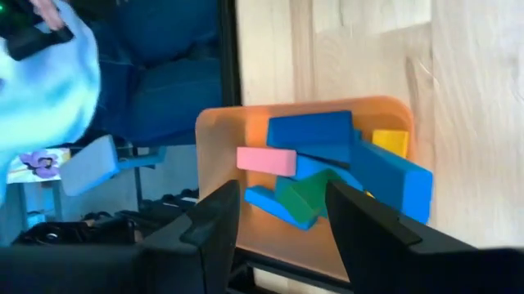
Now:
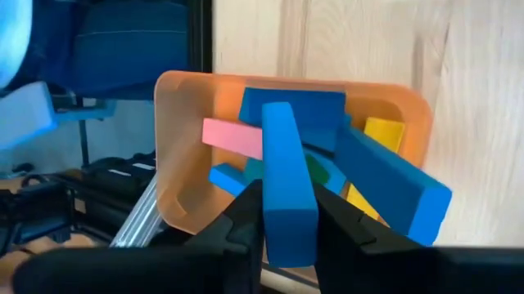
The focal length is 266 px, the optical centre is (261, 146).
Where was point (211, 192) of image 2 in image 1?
[249, 210]
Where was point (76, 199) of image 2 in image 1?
[135, 231]
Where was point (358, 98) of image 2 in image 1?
[363, 115]
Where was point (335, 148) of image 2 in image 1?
[349, 159]
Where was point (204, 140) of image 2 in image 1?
[238, 166]
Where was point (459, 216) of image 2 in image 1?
[478, 212]
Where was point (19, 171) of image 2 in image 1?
[87, 219]
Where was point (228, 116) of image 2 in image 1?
[258, 143]
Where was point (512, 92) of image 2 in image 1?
[501, 92]
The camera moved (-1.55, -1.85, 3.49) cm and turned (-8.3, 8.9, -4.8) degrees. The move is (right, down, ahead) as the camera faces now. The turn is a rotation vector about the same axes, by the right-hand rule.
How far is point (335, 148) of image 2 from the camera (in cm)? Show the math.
In image 1: (349, 159)
Lens distortion: small
With the camera's turn undone = (349, 159) rotated by (8.3, -8.9, 4.8) degrees = (305, 126)
Shift in x = 305 − 335 = -30 px
Pixels from centre = 305 − 261 = 44 px
Depth = (focal length × move right − pixels from centre × move ahead) ÷ shift = (266 × (-1.55) − 44 × 3.49) ÷ (-30) = (-412.3 − 153.56) ÷ (-30) = -565.86 ÷ (-30) = 18.9 cm
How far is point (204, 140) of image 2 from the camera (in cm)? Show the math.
In image 1: (238, 166)
Lens distortion: small
With the camera's turn undone = (238, 166) rotated by (8.3, -8.9, 4.8) degrees = (195, 124)
Shift in y = 124 − 140 = -16 px
Pixels from centre = 124 − 146 = -22 px
Depth = (focal length × move down − pixels from centre × move ahead) ÷ shift = (266 × (-1.85) − (-22) × 3.49) ÷ (-16) = (-492.1 − (-76.78)) ÷ (-16) = -415.32 ÷ (-16) = 26.0 cm
